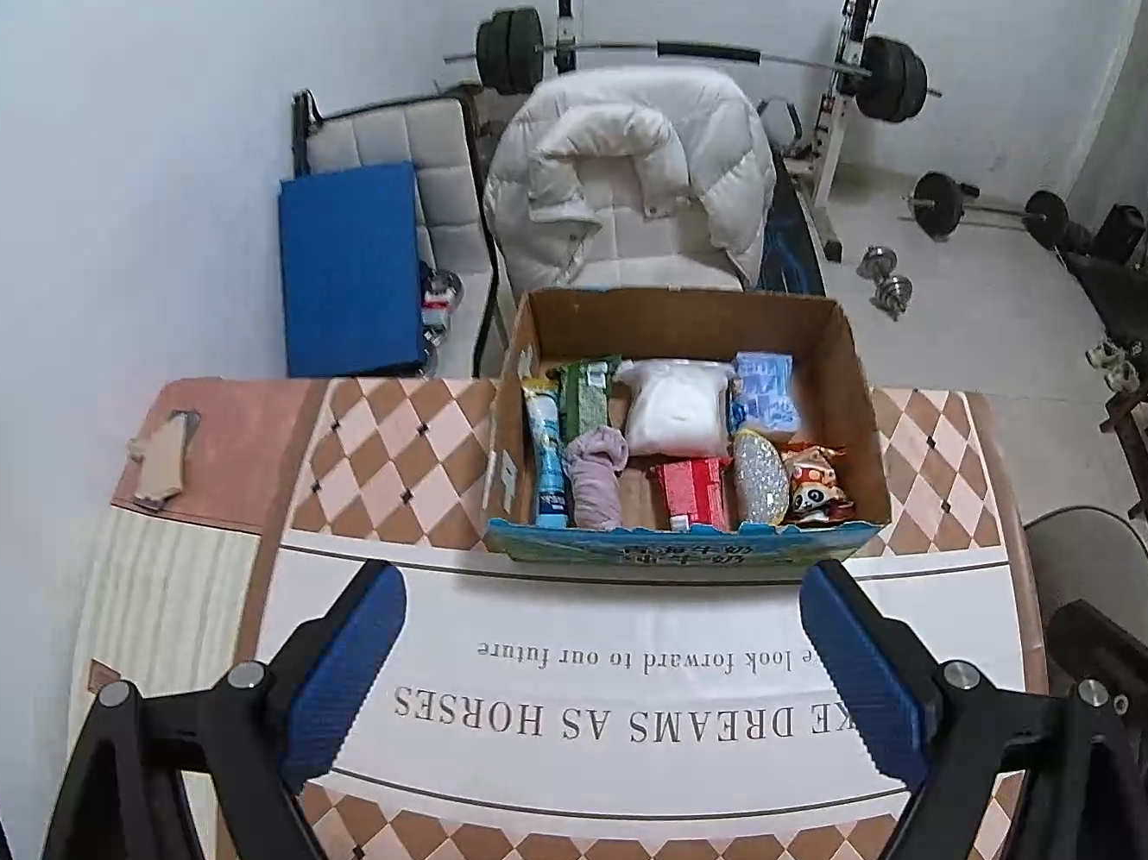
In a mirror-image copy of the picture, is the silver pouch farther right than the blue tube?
no
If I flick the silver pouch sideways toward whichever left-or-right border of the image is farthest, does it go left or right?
left
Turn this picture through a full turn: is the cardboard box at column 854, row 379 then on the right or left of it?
right
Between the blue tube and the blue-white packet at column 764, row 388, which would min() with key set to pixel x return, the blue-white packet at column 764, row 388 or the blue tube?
the blue tube
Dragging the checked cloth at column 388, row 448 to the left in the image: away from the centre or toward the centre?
away from the centre
